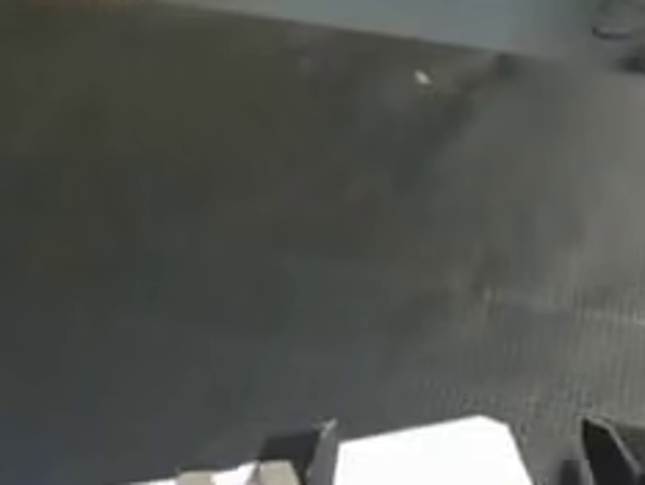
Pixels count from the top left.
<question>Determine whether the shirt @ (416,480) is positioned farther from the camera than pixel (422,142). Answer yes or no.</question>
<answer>no</answer>
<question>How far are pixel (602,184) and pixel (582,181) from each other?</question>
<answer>around 0.007 metres</answer>
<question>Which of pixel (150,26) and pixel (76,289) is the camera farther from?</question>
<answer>pixel (150,26)</answer>
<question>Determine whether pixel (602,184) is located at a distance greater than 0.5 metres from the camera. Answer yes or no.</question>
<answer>no</answer>
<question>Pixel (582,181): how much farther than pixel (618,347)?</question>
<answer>around 0.054 metres</answer>
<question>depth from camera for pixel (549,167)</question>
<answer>around 0.318 metres</answer>
